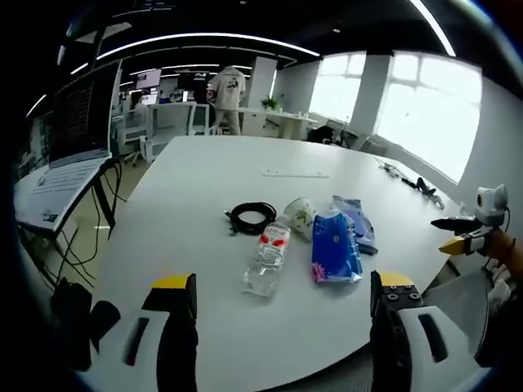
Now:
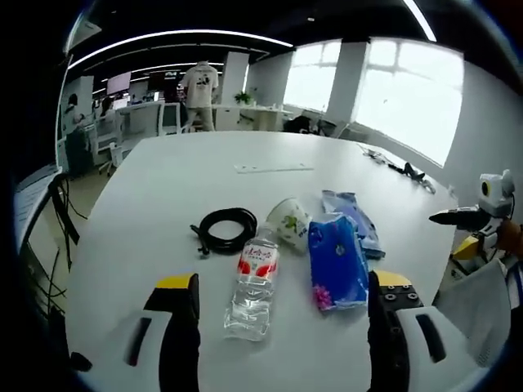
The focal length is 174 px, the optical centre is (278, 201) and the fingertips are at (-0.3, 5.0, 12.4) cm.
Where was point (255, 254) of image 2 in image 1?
[273, 232]
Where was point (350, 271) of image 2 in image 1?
[342, 255]
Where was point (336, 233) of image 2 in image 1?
[334, 226]
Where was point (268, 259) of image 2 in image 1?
[282, 236]
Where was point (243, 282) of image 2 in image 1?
[260, 253]
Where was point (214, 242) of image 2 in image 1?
[242, 224]
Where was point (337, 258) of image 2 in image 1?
[333, 244]
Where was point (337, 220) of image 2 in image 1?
[335, 215]
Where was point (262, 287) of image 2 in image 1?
[275, 258]
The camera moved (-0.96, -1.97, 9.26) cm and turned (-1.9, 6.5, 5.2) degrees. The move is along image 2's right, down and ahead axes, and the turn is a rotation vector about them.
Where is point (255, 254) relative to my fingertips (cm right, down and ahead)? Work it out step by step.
Match in image 1: (273, 232)
Lens distortion: too large to triangulate
Estimated depth ≈ 20.6 cm
Right of the camera ≈ -2.8 cm
Down from the camera ≈ 6.5 cm
From the fingertips = (right, down, depth) - fingertips = (-2.8, 6.5, 20.6) - (-0.3, 5.0, 12.4) = (-2.5, 1.5, 8.2) cm
Between the fingers? no
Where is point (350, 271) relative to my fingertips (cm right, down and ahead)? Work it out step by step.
Match in image 1: (342, 255)
Lens distortion: too large to triangulate
Estimated depth ≈ 21.4 cm
Right of the camera ≈ 10.0 cm
Down from the camera ≈ 9.8 cm
From the fingertips = (right, down, depth) - fingertips = (10.0, 9.8, 21.4) - (-0.3, 5.0, 12.4) = (10.3, 4.8, 9.0) cm
Between the fingers? no
